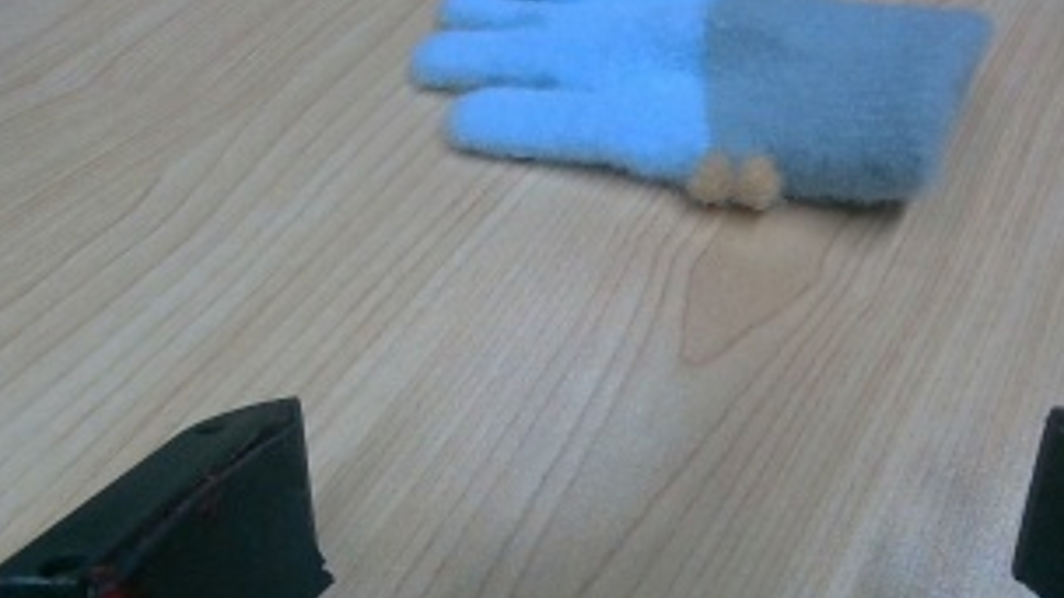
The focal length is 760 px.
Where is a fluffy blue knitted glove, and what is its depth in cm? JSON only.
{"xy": [757, 96], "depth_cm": 15.6}
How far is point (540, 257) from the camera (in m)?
0.15
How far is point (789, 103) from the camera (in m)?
0.15
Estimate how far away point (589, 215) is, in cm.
16.0
